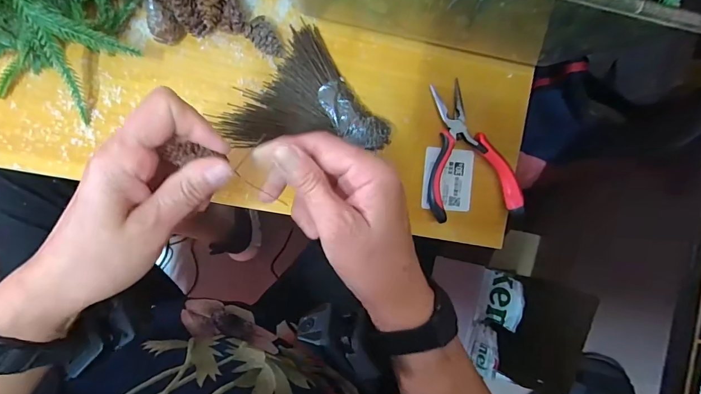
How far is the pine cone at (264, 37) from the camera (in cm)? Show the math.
Edge pixels: (250, 19), (282, 56)
True span parallel to the image plane ≈ 4.2 cm
Span in the image = √((282 − 250)² + (56 − 19)²) = 49 px
Focal length ≈ 390 px
Depth = focal length × true span ÷ span in the image = 390 × 4.2 ÷ 49 = 33.4 cm
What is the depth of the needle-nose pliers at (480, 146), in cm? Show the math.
Edge pixels: (435, 87), (436, 219)
True span parallel to the image plane ≈ 12.5 cm
Span in the image = √((436 − 435)² + (219 − 87)²) = 132 px
Depth = focal length × true span ÷ span in the image = 390 × 12.5 ÷ 132 = 36.9 cm
